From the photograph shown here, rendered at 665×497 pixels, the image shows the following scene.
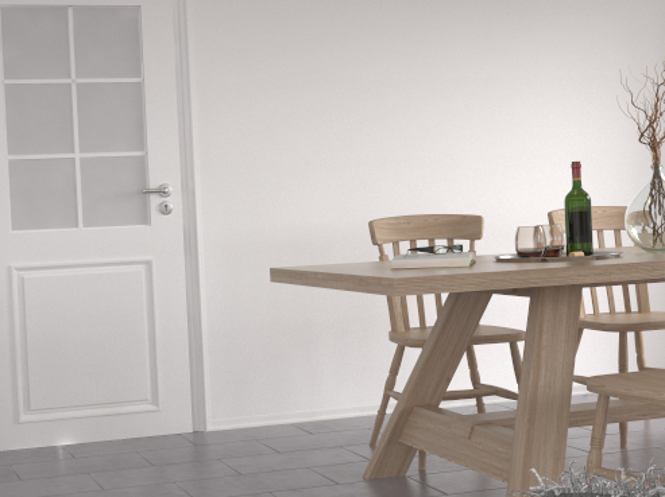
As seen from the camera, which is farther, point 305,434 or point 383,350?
point 383,350

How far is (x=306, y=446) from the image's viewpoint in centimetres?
478

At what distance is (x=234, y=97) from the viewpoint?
5.21 meters

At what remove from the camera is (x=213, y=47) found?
5.18 meters

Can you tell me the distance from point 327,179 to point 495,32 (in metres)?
1.09

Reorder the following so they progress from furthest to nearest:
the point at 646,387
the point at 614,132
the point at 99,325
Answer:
the point at 614,132 → the point at 99,325 → the point at 646,387

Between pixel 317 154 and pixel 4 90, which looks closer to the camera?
pixel 4 90

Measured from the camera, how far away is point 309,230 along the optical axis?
535cm

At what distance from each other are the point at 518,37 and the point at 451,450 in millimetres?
2574

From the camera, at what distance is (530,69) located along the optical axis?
5759 mm

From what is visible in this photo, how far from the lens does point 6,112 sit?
4873 mm

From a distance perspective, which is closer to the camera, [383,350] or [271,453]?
[271,453]

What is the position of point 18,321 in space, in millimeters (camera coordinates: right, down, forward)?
(-1307, 304, 4885)

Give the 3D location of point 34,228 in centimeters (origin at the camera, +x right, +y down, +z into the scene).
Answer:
(-125, -8, 492)

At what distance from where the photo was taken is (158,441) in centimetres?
498

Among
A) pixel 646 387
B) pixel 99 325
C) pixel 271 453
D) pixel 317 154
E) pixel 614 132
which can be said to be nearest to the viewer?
pixel 646 387

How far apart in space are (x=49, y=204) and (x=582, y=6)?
272 cm

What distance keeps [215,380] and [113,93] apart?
1.32 m

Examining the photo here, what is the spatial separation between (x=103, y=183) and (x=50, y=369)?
82 centimetres

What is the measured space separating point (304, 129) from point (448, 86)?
0.74 m

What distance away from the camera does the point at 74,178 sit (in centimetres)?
498

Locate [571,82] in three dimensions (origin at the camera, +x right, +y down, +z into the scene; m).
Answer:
(1.13, -0.79, 5.84)

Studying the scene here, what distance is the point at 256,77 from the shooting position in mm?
5252
